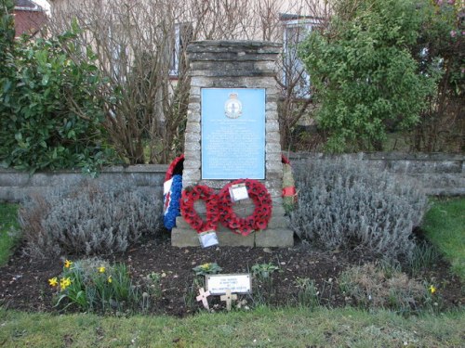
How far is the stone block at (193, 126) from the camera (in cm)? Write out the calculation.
Edge pixels: (185, 126), (200, 126)
Physical span ≈ 14.6 cm
Span in the image = 200 − 185 = 15 px
Focal length ≈ 470 px
Distance from the camera = focal length × physical span ÷ span in the image = 470 × 14.6 ÷ 15 = 457.5 cm
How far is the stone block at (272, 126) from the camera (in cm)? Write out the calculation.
Edge pixels: (265, 125), (279, 125)
Physical span ≈ 13.8 cm
Span in the image = 279 − 265 = 14 px
Distance from the camera = focal length × physical span ÷ span in the image = 470 × 13.8 ÷ 14 = 463.3 cm
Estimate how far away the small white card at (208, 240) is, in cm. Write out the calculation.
Edge pixels: (199, 241), (217, 236)
Physical span ≈ 18.2 cm
Span in the image = √((217 − 199)² + (241 − 236)²) = 19 px
Distance from the camera = focal length × physical span ÷ span in the image = 470 × 18.2 ÷ 19 = 450.2 cm
